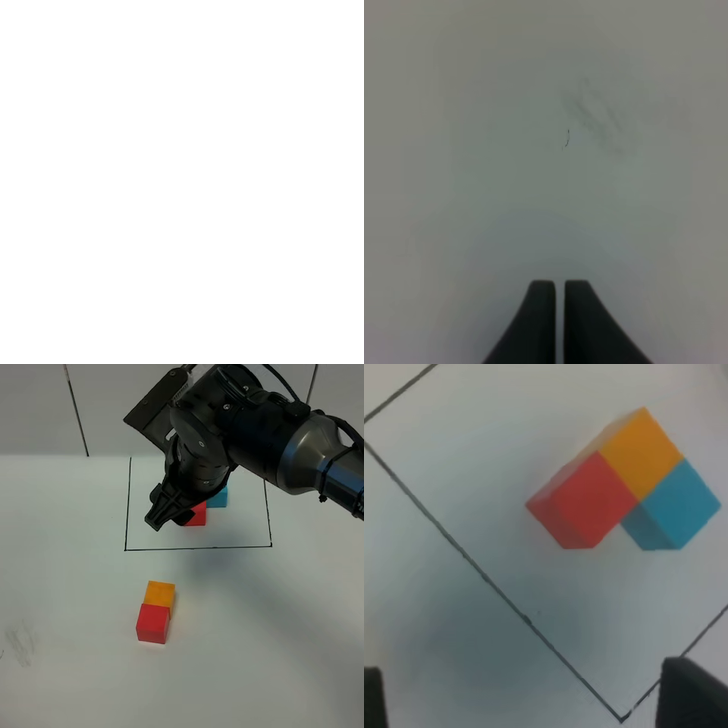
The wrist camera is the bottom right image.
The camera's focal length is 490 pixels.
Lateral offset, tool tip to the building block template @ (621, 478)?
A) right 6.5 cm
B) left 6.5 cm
A
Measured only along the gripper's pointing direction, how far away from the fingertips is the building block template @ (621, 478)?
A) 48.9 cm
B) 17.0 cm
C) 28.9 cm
B
